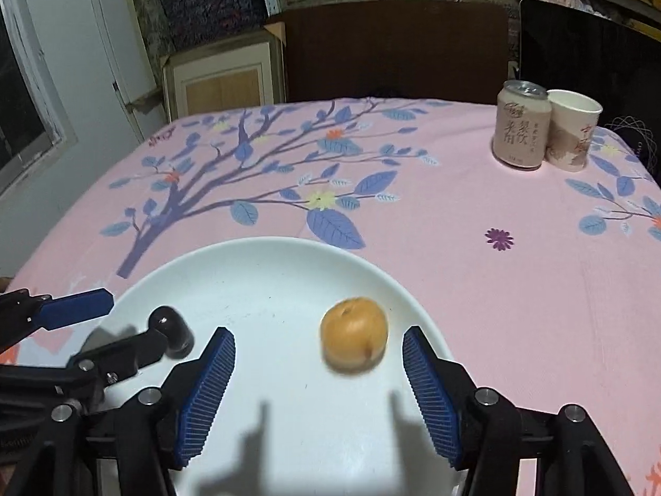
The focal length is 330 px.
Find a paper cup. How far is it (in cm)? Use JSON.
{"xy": [576, 113], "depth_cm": 24.3}
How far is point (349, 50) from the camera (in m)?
1.026
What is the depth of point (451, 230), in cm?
26.4
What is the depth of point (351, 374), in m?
0.183
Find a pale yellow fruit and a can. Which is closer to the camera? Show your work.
Pale yellow fruit: pixel (354, 327), depth ≈ 16.8 cm
Can: pixel (524, 108), depth ≈ 26.4 cm
Comparison: 16.8 < 26.4
Answer: pale yellow fruit
